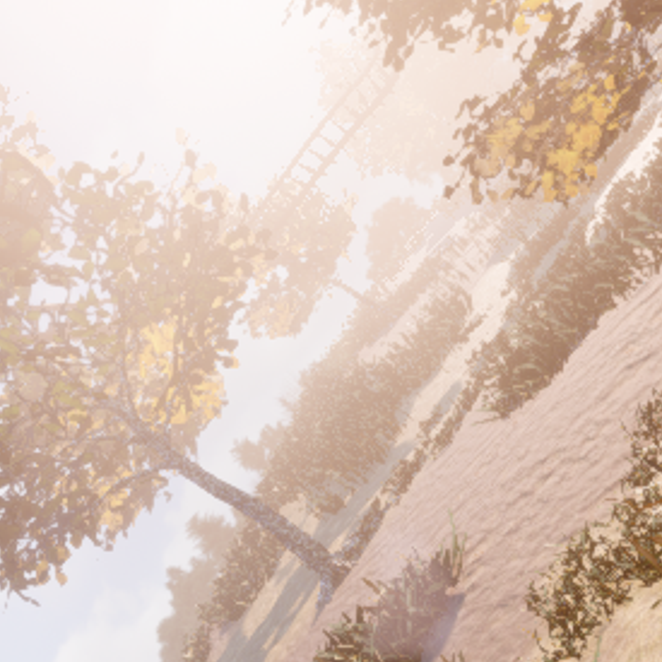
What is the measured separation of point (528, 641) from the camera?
9.11 meters

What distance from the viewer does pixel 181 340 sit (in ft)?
86.5

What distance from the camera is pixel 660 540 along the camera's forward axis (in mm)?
5036

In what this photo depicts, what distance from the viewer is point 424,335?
34.6 metres

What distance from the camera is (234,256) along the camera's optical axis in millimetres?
27934

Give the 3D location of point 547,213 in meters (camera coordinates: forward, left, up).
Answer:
(32.15, -8.94, 4.63)

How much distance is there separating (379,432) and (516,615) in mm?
19698

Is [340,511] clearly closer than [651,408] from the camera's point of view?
No

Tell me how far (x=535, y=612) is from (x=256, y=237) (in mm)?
20677

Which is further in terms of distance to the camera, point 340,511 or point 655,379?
point 340,511

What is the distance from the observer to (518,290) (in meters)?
27.8

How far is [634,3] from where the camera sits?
8.71 m

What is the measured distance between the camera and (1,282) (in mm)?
24139

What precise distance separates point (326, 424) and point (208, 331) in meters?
12.3

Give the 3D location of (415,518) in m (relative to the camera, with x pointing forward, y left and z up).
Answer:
(18.79, -2.14, -4.77)

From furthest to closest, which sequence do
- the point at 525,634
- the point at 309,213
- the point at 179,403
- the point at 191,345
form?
the point at 309,213, the point at 179,403, the point at 191,345, the point at 525,634

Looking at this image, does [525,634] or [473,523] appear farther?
[473,523]

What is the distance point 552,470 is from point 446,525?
375cm

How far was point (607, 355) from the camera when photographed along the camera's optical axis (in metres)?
13.9

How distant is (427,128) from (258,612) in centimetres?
5658

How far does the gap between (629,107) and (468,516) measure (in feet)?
25.1

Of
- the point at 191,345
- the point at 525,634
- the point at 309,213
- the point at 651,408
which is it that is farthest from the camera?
the point at 309,213

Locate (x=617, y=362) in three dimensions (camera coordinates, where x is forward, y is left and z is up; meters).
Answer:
(13.33, -5.04, -0.60)
